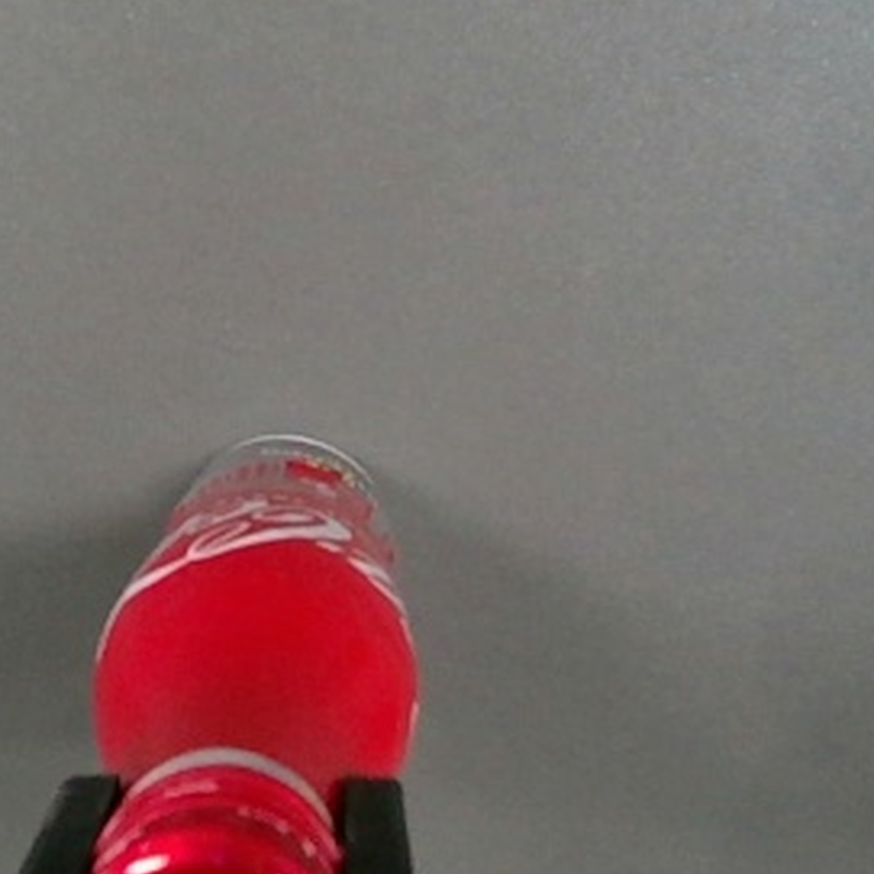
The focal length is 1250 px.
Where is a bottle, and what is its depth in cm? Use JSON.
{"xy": [259, 678], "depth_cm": 17.6}
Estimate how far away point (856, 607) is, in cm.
30.7
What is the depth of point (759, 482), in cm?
30.4
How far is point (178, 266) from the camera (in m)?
0.300
